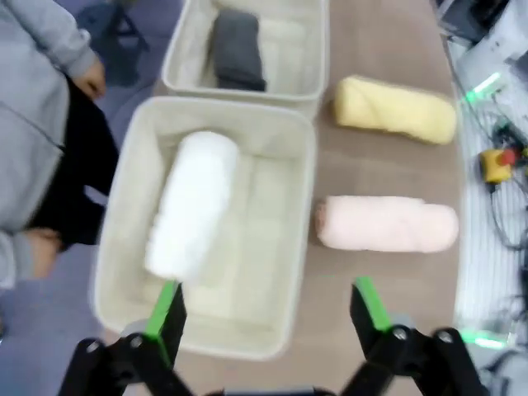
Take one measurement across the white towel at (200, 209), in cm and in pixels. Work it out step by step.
True size ≈ 8.9 cm
Endpoints: (162, 196), (224, 217)
Size in the image = √((224 − 162)² + (217 − 196)²) = 65 px
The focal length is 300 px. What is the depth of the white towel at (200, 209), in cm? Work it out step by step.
Distance = focal length × true size ÷ size in the image = 300 × 8.9 ÷ 65 = 41.1 cm
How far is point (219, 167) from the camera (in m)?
0.397
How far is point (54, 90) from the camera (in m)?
0.414
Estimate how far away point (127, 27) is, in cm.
128.9
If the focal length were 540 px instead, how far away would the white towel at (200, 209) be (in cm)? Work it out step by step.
Distance = focal length × true size ÷ size in the image = 540 × 8.9 ÷ 65 = 73.9 cm
